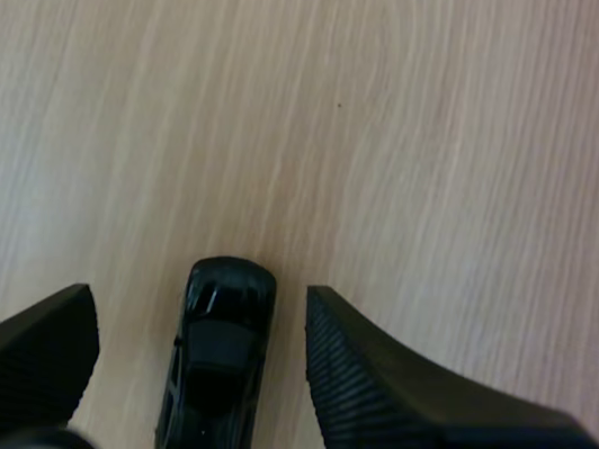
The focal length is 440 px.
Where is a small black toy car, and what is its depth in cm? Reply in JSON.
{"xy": [217, 358], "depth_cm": 12.0}
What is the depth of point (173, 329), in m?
0.144
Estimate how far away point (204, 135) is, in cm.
14.9
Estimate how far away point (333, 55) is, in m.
0.149
